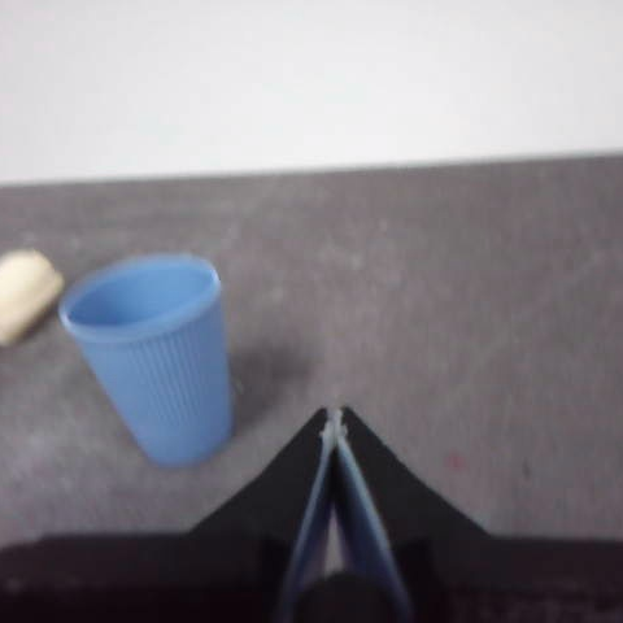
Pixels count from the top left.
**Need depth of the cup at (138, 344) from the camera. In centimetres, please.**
28.2 centimetres

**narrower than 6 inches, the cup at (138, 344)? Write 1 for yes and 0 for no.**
1

